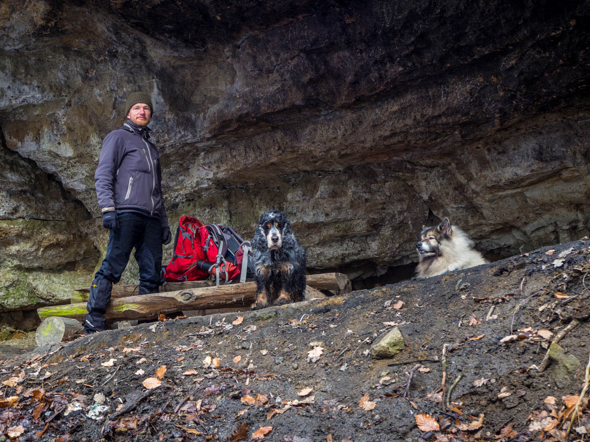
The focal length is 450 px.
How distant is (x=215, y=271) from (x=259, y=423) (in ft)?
10.8

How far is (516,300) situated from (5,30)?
783 centimetres

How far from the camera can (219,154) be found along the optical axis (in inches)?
313

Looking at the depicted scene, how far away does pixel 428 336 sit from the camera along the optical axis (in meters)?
3.80

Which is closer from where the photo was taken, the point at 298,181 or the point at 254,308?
the point at 254,308

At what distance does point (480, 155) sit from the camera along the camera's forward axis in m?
7.03

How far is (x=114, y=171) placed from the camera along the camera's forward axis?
5.63 meters

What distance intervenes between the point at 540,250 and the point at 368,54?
11.3ft

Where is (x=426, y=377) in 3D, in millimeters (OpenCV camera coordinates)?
(983, 1169, 3310)

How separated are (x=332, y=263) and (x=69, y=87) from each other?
18.5 ft

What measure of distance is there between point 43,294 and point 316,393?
685 cm

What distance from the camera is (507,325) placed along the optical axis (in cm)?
356

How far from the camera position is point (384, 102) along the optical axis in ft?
22.1

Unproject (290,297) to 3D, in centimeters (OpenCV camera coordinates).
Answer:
(-5, 97, 567)

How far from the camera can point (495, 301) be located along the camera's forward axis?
13.0 feet

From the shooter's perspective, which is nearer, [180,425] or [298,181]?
[180,425]

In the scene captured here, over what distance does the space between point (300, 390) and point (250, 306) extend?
9.04ft

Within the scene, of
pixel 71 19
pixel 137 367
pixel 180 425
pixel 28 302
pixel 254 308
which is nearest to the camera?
pixel 180 425

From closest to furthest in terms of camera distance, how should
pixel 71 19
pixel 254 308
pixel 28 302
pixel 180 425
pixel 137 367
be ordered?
pixel 180 425
pixel 137 367
pixel 254 308
pixel 71 19
pixel 28 302

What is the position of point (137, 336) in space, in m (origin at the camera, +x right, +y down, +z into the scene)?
(-1.77, 1.30, 5.08)

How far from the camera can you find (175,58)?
7342 mm

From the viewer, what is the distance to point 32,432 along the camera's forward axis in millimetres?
3474

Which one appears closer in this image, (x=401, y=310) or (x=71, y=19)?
(x=401, y=310)
